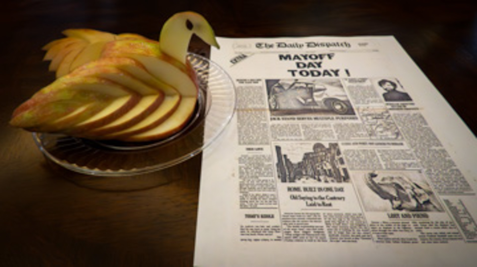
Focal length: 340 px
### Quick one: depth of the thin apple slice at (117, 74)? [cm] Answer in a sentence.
The estimated depth of the thin apple slice at (117, 74) from the camera is 21.9 centimetres.

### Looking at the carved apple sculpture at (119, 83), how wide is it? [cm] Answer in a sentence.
From the image, the width of the carved apple sculpture at (119, 83) is estimated at 7.7 centimetres.

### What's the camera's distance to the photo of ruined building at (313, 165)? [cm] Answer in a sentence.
The photo of ruined building at (313, 165) lies at roughly 23.1 centimetres from the camera.

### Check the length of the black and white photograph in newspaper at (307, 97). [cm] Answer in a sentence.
Physically, the black and white photograph in newspaper at (307, 97) is about 6.9 centimetres in length.

